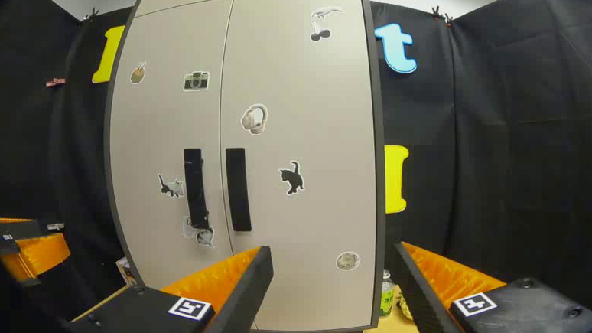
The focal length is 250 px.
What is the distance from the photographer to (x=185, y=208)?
39.4 centimetres

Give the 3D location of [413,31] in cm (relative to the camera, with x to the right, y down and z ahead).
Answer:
(59.1, -78.2, 97.2)

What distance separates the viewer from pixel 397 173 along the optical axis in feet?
3.263

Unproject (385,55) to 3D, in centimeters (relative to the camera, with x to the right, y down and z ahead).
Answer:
(41.6, -59.2, 98.6)

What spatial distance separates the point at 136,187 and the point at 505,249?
1.179 m

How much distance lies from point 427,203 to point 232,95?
103.4 centimetres

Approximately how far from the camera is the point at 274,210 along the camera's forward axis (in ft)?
1.275

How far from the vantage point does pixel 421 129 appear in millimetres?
1015

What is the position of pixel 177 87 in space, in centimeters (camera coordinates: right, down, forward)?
(-21.6, -14.8, 37.6)

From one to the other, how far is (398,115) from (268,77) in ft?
2.719

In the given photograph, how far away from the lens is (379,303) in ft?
1.335

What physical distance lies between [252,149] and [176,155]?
0.456 ft

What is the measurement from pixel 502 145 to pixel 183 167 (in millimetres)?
1029

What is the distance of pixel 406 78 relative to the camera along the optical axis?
100.0 centimetres

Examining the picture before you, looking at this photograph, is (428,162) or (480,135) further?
(428,162)

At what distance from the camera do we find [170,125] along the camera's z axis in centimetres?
38.2

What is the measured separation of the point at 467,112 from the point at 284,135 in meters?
0.901

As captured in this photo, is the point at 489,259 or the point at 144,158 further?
the point at 489,259

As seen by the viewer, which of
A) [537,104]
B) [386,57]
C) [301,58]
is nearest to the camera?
[301,58]

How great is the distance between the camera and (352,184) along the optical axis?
380 mm

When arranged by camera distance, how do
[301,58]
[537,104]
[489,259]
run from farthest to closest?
1. [489,259]
2. [537,104]
3. [301,58]

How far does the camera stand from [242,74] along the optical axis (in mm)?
372
